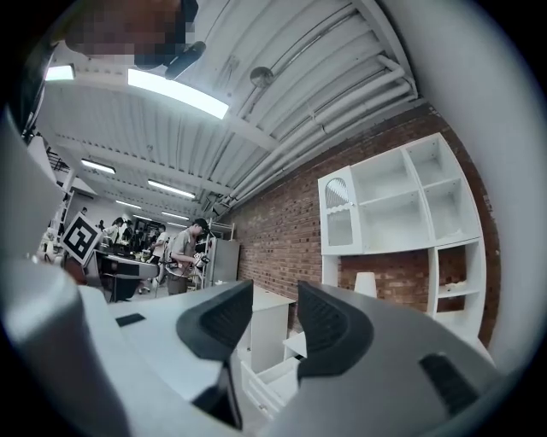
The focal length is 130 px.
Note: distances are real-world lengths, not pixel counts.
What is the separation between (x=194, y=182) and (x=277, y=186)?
2.228 meters

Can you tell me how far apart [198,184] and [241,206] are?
1267 mm

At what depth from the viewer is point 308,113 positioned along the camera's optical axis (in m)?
1.401

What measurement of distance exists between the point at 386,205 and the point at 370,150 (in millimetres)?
707

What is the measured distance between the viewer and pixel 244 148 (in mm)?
2072

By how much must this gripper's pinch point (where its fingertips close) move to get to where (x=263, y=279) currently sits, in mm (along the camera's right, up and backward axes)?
(-184, -925, -1813)

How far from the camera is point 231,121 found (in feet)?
4.690

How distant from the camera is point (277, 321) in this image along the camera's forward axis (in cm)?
116.2

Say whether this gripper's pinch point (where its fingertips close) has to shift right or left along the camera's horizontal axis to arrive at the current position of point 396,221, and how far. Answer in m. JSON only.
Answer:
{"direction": "right", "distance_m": 0.897}

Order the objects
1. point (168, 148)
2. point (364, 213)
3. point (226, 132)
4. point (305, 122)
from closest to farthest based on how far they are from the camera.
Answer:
point (364, 213)
point (305, 122)
point (226, 132)
point (168, 148)

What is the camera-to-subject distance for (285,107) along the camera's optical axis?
1357 millimetres

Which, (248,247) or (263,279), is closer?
(263,279)

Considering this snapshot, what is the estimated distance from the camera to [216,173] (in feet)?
9.237

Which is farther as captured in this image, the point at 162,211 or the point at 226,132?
the point at 162,211

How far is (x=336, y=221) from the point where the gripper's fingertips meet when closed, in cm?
91.0

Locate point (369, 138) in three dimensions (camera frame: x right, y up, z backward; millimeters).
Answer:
(1011, 854, -1080)

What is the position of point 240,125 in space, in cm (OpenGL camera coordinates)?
(-47.9, 125.5, -151.0)

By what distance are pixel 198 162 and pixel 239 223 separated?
5.644 feet

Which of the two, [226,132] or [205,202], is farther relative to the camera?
[205,202]

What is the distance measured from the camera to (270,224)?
212.6 centimetres

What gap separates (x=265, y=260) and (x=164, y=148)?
113.44 inches

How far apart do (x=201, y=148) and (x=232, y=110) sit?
40.76 inches

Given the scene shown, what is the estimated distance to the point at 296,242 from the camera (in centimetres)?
159.5

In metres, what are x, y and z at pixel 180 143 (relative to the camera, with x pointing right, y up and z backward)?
(-1.734, 1.355, -1.854)

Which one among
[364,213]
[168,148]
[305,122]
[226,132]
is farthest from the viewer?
[168,148]

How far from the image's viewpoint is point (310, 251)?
4.569ft

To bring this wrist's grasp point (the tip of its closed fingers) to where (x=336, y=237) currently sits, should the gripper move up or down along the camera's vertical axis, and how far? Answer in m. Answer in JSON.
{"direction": "down", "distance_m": 0.089}
